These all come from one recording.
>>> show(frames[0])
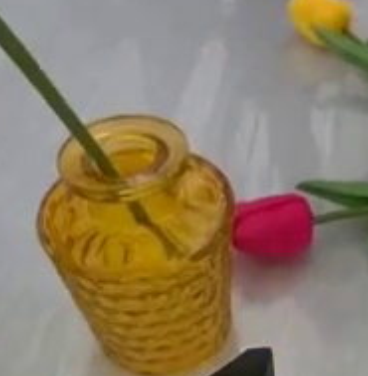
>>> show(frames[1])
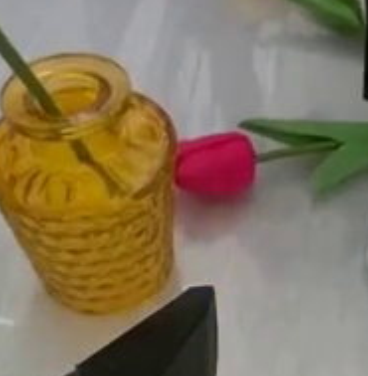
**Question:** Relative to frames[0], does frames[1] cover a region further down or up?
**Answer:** Down.

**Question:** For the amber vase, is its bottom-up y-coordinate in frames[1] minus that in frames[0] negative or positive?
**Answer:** Positive.

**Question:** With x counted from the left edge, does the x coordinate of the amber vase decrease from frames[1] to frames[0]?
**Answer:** No.

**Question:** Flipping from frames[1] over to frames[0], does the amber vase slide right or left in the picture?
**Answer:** Right.

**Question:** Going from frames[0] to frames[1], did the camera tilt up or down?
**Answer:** Down.

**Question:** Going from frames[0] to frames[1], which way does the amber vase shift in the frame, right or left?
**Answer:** Left.

